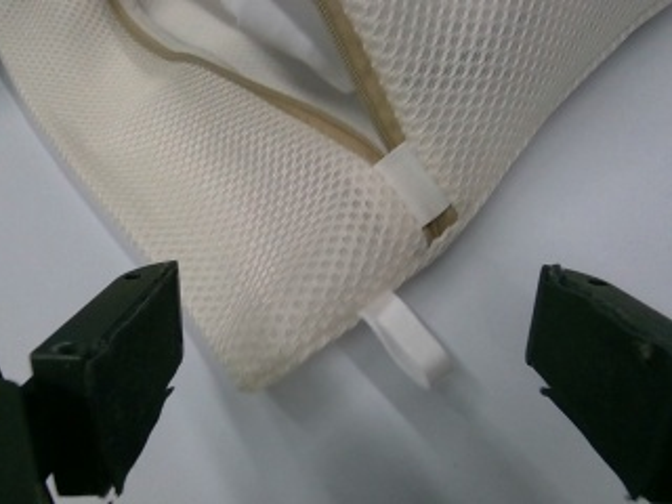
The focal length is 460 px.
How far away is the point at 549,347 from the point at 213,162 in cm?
13.1

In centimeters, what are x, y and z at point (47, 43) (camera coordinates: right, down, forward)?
(-15.8, -11.4, 23.9)

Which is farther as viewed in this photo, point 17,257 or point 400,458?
point 17,257

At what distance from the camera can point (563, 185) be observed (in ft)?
0.53

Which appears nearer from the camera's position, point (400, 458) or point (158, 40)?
point (400, 458)

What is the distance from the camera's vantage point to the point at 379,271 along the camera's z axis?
13.3cm

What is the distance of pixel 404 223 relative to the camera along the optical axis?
0.14 meters

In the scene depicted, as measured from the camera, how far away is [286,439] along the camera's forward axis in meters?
0.12

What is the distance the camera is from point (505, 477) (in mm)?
116

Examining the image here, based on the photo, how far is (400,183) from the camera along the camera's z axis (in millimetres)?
138

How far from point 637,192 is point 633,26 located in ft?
0.23

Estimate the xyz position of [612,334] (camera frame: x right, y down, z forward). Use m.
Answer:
(0.044, 0.013, 0.074)

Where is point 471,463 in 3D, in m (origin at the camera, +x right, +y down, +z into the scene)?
(0.035, 0.054, 0.119)

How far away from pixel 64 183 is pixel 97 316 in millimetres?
151

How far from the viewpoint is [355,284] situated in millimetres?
131

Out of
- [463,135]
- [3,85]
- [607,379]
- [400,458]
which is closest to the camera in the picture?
[607,379]

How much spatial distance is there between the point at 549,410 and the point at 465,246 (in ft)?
0.18

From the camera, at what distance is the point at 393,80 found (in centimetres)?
13.1

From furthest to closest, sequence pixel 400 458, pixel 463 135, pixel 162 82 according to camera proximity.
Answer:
pixel 162 82
pixel 463 135
pixel 400 458

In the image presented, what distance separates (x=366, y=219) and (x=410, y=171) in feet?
0.07

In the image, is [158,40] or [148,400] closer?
[148,400]

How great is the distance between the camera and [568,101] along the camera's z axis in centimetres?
18.1

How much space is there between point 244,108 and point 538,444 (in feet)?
0.49
